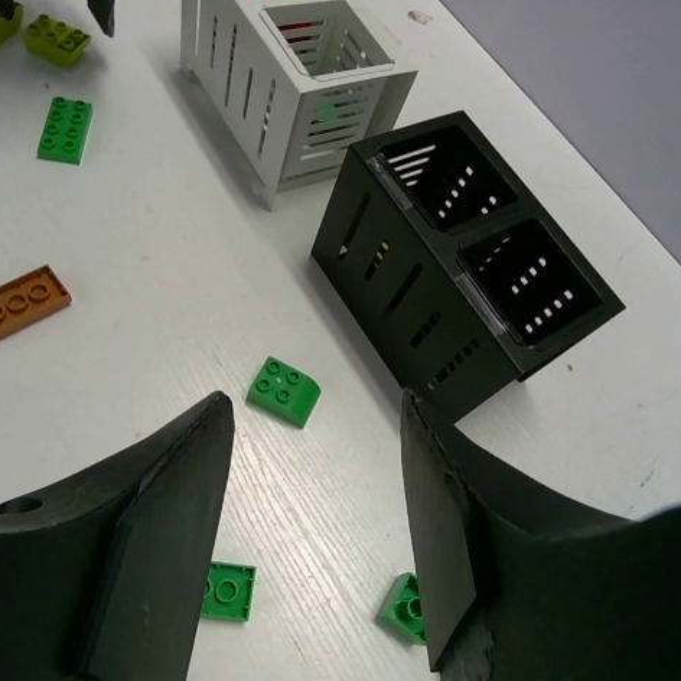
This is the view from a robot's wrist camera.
From the white container at x=305, y=75, the spot where the black container at x=462, y=280 is lies, in the camera's frame, 0.100m to the right, 0.149m down and 0.045m back.
The small square green lego at x=283, y=391 is the target; the vertical direction the white container at x=305, y=75 needs to travel in the image is down.
Left/right direction to push the black container at x=462, y=280 to the small square green lego at x=283, y=391: left.
